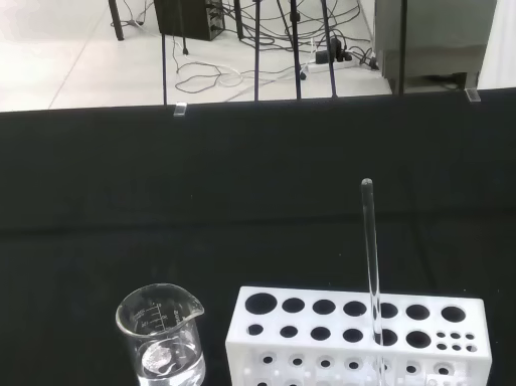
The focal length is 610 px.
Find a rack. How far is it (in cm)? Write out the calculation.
Position in the image: (357, 374)
Edge pixels: (225, 339), (491, 360)
Span in pixels = √((491 − 225)² + (360 − 339)²) = 267 px
True span ≈ 22.6 cm
Depth = focal length × true span ÷ span in pixels = 610 × 22.6 ÷ 267 = 51.6 cm
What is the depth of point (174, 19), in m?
3.015
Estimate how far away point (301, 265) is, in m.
0.736
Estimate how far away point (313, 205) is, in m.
0.826
